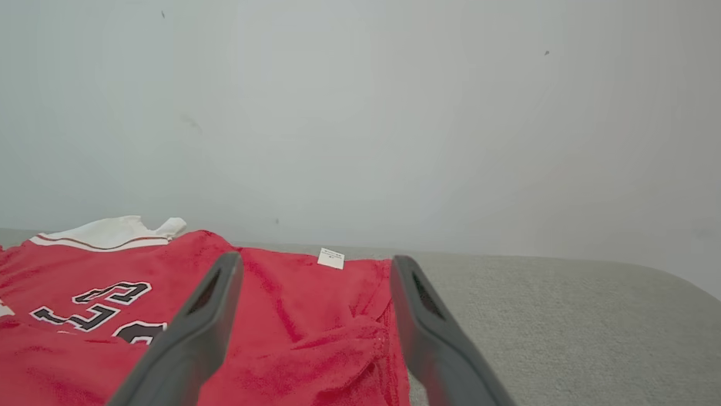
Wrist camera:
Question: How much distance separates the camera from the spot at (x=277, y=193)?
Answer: 65.8cm.

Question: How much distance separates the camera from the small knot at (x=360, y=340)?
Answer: 22.1cm.

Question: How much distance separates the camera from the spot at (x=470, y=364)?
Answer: 7.3cm.

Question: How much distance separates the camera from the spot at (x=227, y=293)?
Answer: 8.6cm.

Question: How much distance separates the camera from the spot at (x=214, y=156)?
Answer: 63.1cm.

